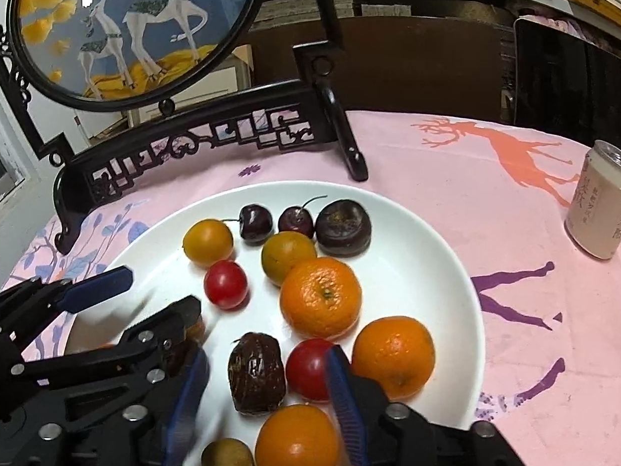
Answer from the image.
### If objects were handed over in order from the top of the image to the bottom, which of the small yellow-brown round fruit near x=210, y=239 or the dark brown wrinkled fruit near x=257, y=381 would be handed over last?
the dark brown wrinkled fruit

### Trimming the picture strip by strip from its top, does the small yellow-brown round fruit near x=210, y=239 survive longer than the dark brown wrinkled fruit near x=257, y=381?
no

